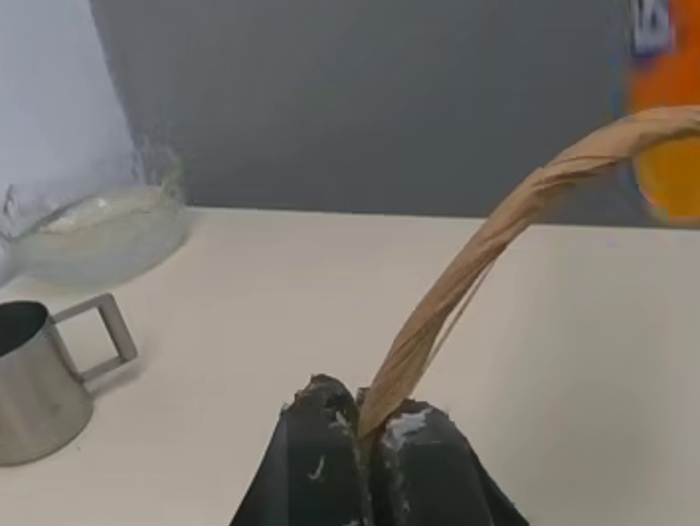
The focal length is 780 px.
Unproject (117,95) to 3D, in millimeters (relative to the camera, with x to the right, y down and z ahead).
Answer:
(-239, -171, 801)

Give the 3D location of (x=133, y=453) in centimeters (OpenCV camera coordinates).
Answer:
(-12.0, 10.6, 41.5)

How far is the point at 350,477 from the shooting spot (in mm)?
71

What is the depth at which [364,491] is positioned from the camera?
0.229 ft

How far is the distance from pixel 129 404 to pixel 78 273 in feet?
0.652

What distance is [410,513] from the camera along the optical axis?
0.067 meters

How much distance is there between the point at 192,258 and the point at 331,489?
583 mm

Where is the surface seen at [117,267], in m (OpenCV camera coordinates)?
(-0.189, 0.004, 0.625)

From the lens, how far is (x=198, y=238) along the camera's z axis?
67.5cm

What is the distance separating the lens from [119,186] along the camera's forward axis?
2.472ft

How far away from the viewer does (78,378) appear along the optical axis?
450mm

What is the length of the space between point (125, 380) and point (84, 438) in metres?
0.057

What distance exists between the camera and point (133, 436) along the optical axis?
1.411 feet

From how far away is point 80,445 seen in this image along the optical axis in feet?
1.415

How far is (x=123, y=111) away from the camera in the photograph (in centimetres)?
81.0
